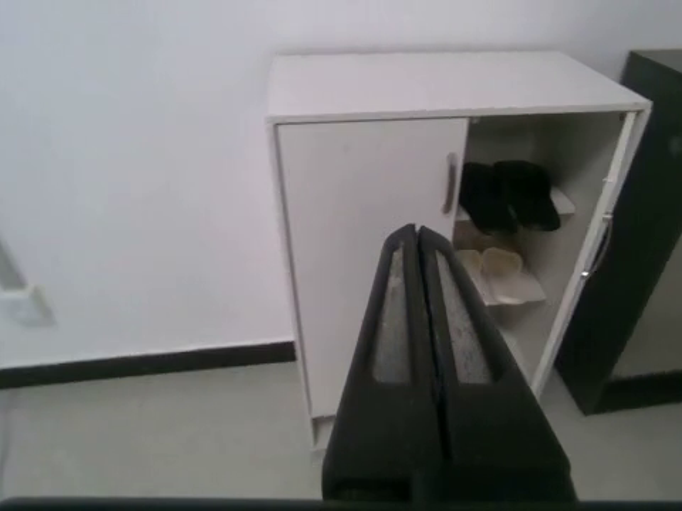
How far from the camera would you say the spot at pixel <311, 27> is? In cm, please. Approx. 73.6cm.
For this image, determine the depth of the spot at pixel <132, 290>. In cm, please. Approx. 101.4cm.
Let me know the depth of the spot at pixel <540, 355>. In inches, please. Approx. 34.3in.
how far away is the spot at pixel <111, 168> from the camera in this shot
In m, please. Approx. 0.850m.
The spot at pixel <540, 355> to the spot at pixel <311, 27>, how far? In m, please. Approx. 0.711m.
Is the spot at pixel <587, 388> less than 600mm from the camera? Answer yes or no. No.
